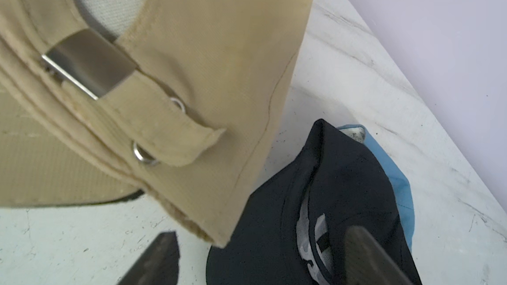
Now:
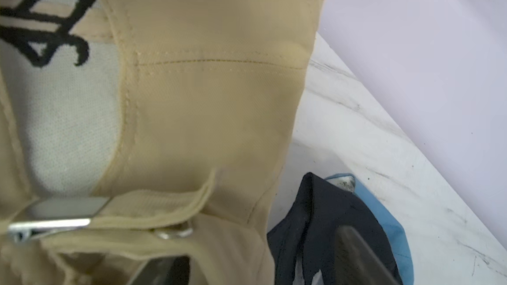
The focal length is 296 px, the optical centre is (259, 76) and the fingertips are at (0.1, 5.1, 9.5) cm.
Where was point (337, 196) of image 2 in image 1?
[347, 145]
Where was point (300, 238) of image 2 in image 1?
[308, 182]
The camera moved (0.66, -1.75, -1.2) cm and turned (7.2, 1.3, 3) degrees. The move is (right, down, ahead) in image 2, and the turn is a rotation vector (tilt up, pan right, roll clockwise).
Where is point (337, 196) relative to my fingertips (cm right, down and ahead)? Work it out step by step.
Match in image 1: (347, 145)
Lens distortion: small, but non-square pixels can throw off triangulation
Estimated depth ≈ 30.5 cm
Right of the camera ≈ 8.1 cm
Down from the camera ≈ 11.5 cm
From the fingertips = (right, down, depth) − fingertips = (8.1, 11.5, 30.5) − (0.1, 5.1, 9.5) = (8.0, 6.4, 21.0) cm
Between the fingers? no
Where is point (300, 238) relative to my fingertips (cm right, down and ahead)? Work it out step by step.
Match in image 1: (308, 182)
Lens distortion: small, but non-square pixels can throw off triangulation
Estimated depth ≈ 28.2 cm
Right of the camera ≈ 4.0 cm
Down from the camera ≈ 14.4 cm
From the fingertips = (right, down, depth) − fingertips = (4.0, 14.4, 28.2) − (0.1, 5.1, 9.5) = (3.9, 9.3, 18.7) cm
Between the fingers? no
